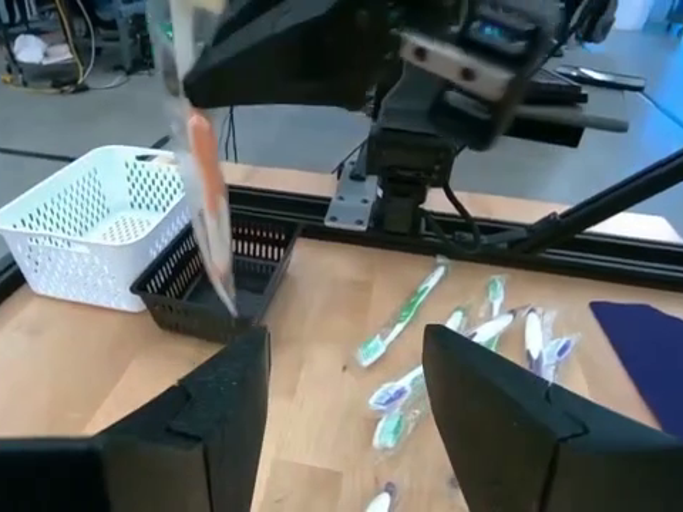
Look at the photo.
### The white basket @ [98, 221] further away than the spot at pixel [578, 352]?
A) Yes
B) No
A)

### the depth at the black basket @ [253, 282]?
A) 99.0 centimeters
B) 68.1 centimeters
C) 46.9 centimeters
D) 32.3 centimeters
C)

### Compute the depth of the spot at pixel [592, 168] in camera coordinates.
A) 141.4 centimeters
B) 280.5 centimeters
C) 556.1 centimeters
B)

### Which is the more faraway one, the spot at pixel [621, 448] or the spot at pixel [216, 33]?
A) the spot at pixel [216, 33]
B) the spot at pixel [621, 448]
A)

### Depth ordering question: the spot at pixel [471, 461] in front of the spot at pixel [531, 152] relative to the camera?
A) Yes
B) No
A)

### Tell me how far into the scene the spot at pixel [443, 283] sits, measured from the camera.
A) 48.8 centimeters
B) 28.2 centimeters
A)

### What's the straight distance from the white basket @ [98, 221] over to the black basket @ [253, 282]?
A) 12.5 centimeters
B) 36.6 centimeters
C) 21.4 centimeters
C)

